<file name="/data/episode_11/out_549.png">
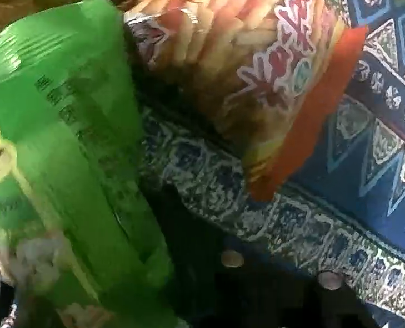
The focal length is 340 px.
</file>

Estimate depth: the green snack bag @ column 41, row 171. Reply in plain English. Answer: I'd estimate 6.5 centimeters.
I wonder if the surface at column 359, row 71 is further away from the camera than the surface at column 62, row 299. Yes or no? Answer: yes
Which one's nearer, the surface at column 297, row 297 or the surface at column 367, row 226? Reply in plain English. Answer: That would be the surface at column 297, row 297.
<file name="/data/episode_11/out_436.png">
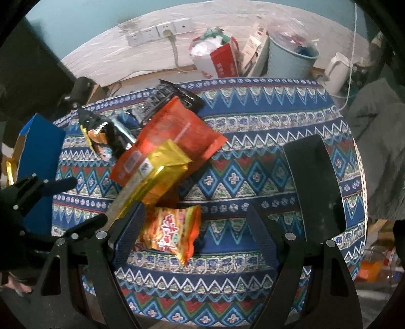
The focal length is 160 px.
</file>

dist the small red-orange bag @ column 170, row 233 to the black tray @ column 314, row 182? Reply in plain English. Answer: About 20.2 centimeters, straight-line.
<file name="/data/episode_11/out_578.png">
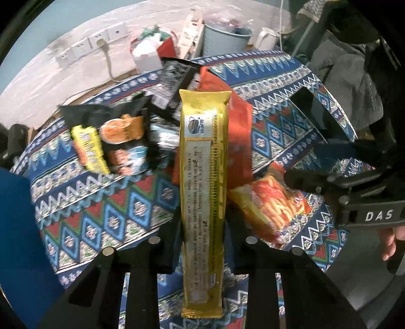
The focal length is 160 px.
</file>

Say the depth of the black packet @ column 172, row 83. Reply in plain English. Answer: The camera is 16.0 centimeters from the black packet @ column 172, row 83.
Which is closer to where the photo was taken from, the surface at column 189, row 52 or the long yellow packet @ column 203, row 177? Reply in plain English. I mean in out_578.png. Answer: the long yellow packet @ column 203, row 177
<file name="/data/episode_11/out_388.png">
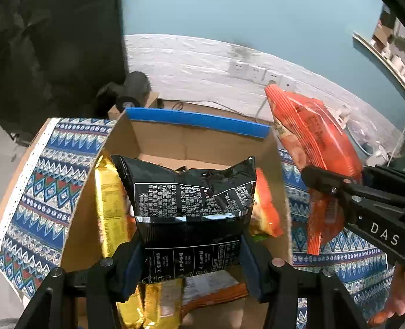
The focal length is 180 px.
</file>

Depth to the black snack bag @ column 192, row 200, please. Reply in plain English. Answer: 10.1 centimeters, roughly.
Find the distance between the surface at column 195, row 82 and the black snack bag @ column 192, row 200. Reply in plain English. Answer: Roughly 85.2 centimeters in a straight line.
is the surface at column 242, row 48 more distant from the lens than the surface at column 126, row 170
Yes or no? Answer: yes
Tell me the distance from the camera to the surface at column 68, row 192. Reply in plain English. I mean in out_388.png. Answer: Approximately 27.4 centimeters.
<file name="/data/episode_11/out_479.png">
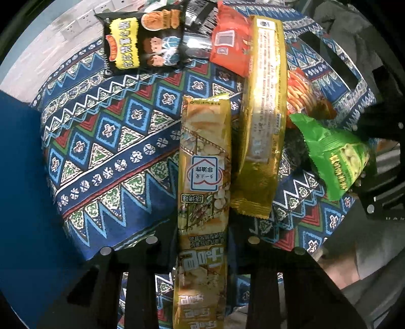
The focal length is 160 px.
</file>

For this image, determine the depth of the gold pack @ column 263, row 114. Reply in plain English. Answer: Roughly 10.1 centimeters.
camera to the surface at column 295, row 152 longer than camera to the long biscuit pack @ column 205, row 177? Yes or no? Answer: yes
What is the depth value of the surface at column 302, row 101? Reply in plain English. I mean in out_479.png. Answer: The camera is 11.3 centimeters from the surface at column 302, row 101.
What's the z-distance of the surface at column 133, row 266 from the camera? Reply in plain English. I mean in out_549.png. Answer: Looks like 8.2 centimeters.
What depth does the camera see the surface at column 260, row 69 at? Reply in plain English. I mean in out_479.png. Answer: Somewhere near 9.9 centimeters.
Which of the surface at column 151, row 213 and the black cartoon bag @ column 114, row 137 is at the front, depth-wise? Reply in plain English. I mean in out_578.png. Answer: I'd say the black cartoon bag @ column 114, row 137.
